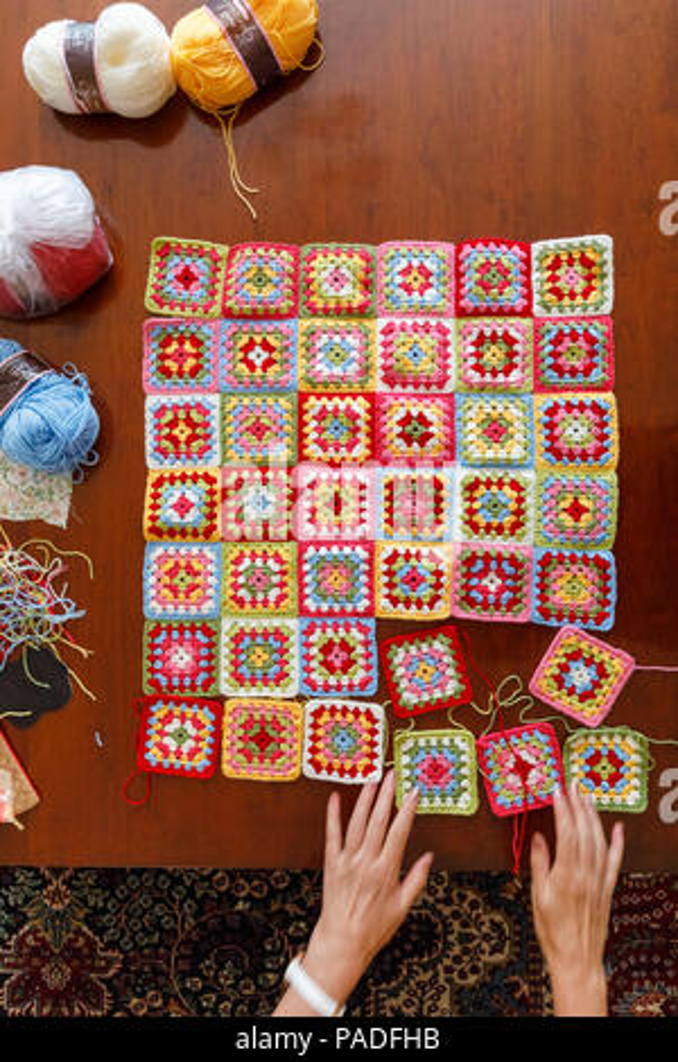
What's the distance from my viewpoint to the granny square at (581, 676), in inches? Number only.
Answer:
33.0
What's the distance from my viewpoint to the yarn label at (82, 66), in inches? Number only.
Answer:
31.5
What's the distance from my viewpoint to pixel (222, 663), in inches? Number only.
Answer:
33.6
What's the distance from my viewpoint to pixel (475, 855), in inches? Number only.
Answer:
32.9
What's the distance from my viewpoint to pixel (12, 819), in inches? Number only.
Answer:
33.0
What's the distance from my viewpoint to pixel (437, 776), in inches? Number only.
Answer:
33.0
